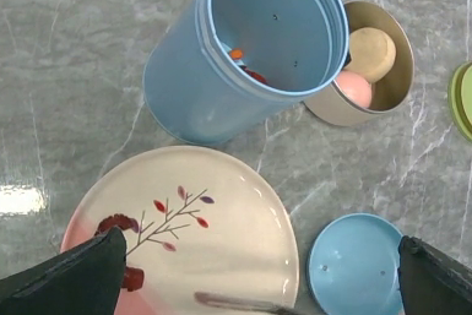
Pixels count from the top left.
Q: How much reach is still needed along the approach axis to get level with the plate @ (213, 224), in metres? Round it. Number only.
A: 0.16
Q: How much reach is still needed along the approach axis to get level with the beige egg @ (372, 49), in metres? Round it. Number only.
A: 0.34
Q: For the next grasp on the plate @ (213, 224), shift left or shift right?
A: left
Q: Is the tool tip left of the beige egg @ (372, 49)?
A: yes
